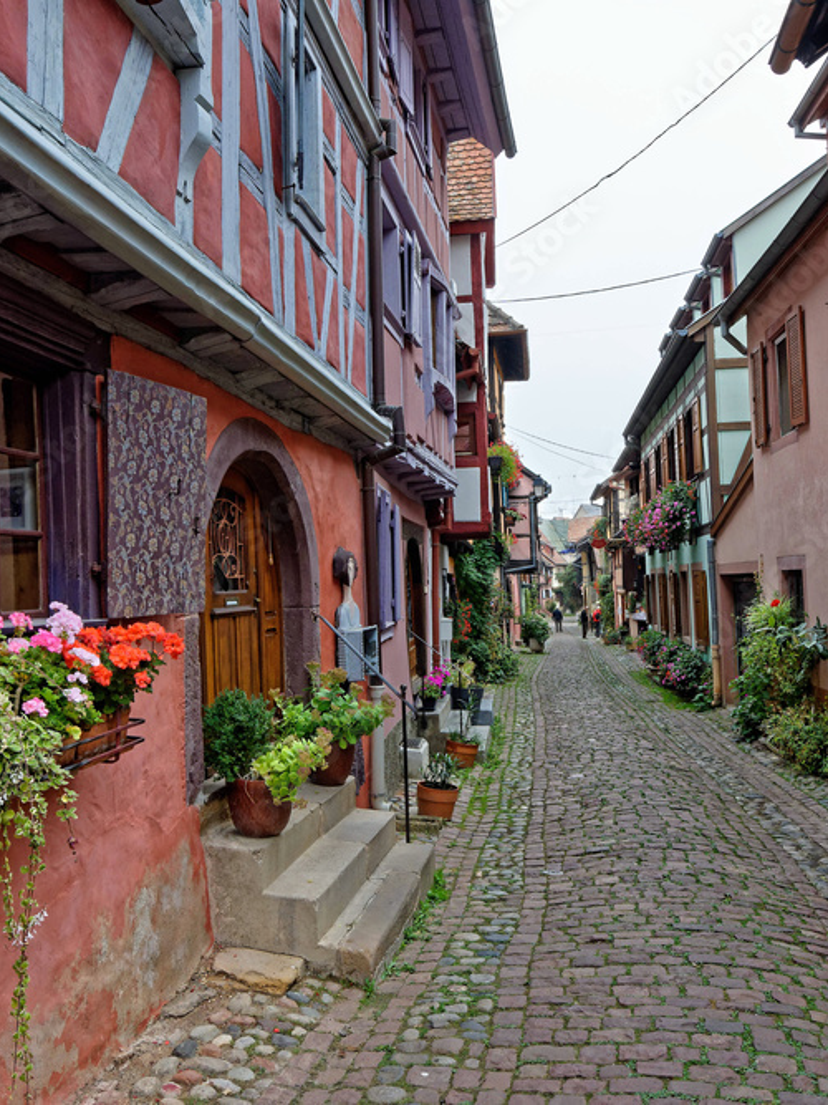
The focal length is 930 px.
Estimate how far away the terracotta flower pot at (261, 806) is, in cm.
466.8
